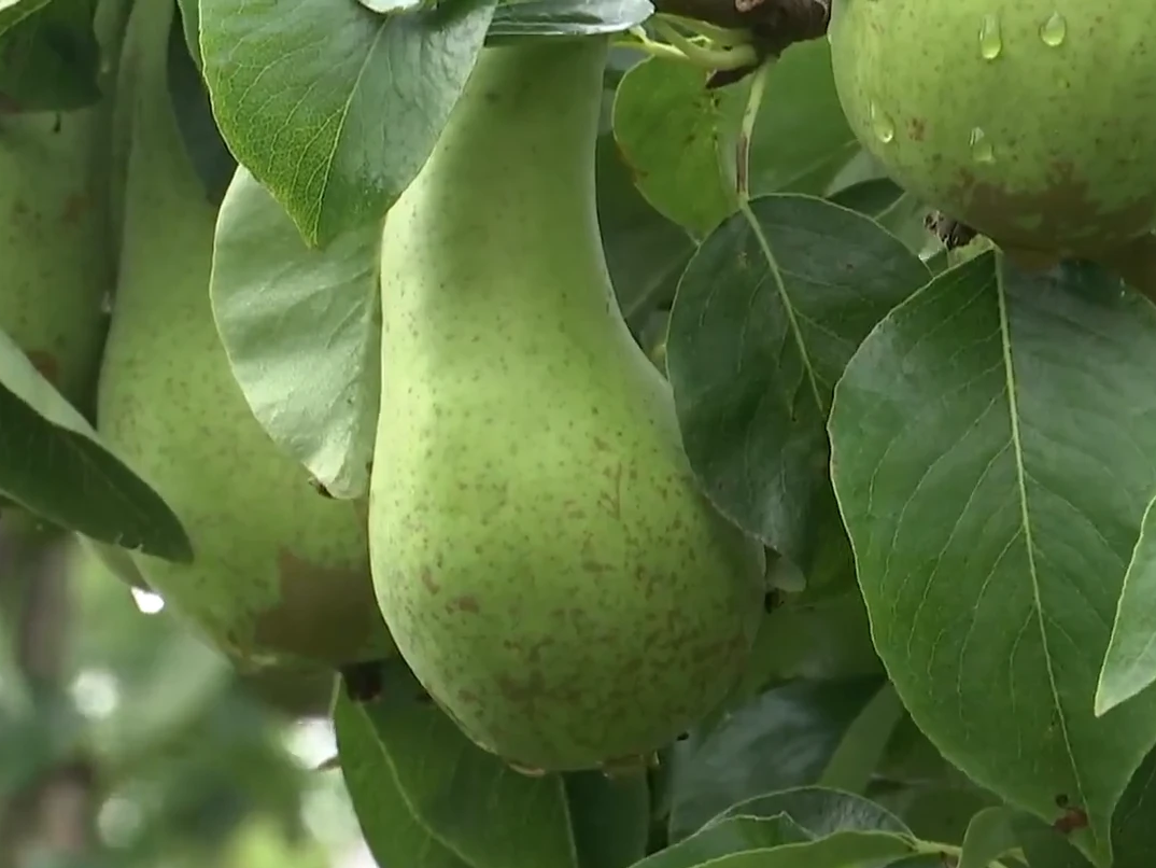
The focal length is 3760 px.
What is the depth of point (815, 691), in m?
0.726
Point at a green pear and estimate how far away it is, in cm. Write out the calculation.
Position in the image: (541, 451)
Endpoints: (480, 60), (592, 763)
Size in pixels = √((592 - 480)² + (763 - 60)²) = 712 px
True size ≈ 11.6 cm
Distance from the camera = focal length × true size / size in pixels = 3760 × 11.6 / 712 = 61.3 cm
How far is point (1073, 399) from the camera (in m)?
0.586
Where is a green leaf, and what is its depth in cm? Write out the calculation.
Position in the image: (1011, 520)
Endpoints: (1003, 260), (1028, 810)
Size in pixels = √((1028 - 1003)² + (810 - 260)²) = 551 px
True size ≈ 8.5 cm
Distance from the camera = focal length × true size / size in pixels = 3760 × 8.5 / 551 = 58.0 cm
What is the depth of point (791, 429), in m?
0.613
